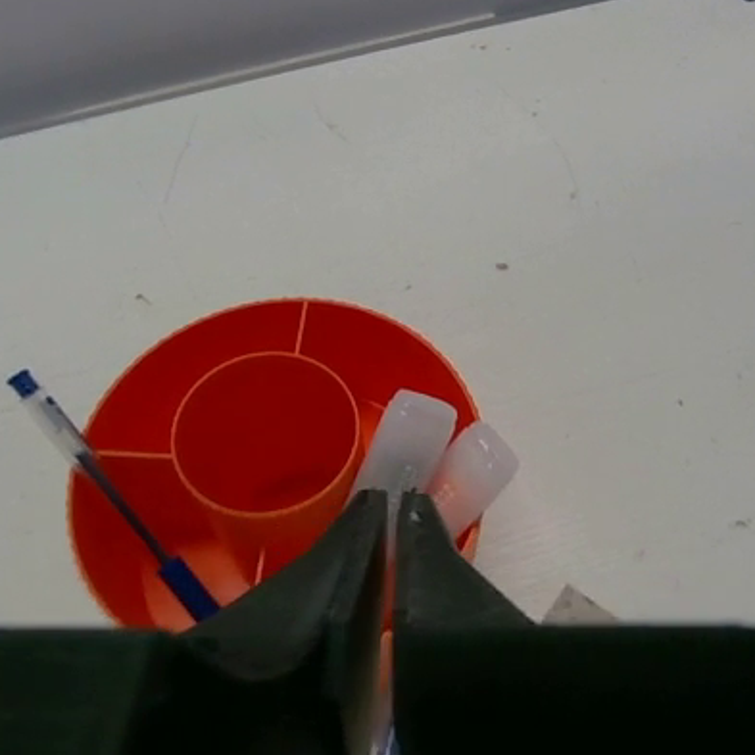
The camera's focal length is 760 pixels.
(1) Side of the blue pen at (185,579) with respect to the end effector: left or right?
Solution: Hmm, left.
